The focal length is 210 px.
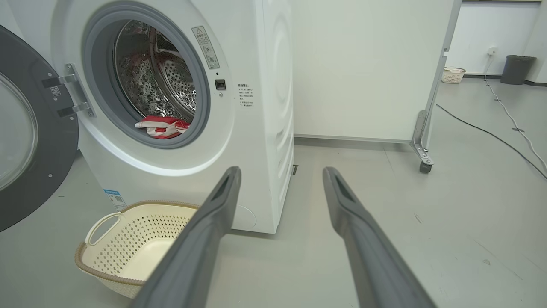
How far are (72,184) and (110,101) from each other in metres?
0.76

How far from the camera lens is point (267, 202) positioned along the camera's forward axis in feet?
1.91

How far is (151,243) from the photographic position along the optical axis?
66.1 cm

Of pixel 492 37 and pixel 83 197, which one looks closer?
pixel 83 197

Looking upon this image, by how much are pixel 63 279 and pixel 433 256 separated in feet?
3.50

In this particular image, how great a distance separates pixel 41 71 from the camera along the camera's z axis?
0.45 meters

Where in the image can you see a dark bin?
[515,68]

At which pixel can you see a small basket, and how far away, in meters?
[453, 74], 2.224 meters

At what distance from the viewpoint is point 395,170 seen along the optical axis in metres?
0.96

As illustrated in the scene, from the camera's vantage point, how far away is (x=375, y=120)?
99.5 cm

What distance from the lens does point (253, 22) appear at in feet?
1.17

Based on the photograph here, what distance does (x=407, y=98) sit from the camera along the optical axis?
91.2cm

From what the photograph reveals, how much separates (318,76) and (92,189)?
1.16 metres

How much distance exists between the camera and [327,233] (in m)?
0.68

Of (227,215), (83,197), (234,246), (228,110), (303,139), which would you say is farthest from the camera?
(303,139)

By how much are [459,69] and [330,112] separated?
236.0 centimetres

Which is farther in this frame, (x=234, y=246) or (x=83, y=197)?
(x=83, y=197)

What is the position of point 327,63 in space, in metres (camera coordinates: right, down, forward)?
(0.234, -0.454, 0.896)

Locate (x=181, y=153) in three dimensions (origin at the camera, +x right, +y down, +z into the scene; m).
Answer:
(-0.251, -0.042, 0.571)
